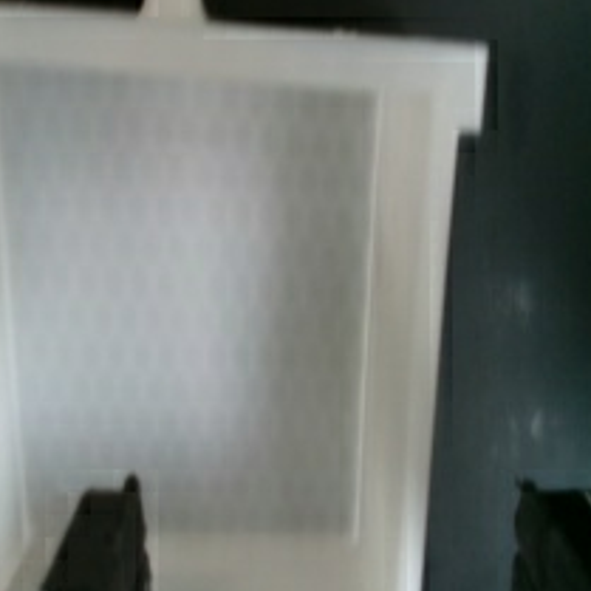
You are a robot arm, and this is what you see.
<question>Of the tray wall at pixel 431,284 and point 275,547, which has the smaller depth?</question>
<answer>The tray wall at pixel 431,284 is in front.</answer>
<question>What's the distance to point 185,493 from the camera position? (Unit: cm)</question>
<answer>13.2 centimetres from the camera.</answer>
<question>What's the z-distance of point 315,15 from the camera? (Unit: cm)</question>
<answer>Point 315,15 sits about 11.1 centimetres away.</answer>
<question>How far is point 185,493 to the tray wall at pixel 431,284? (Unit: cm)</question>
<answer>Estimated: 8.3 centimetres.</answer>
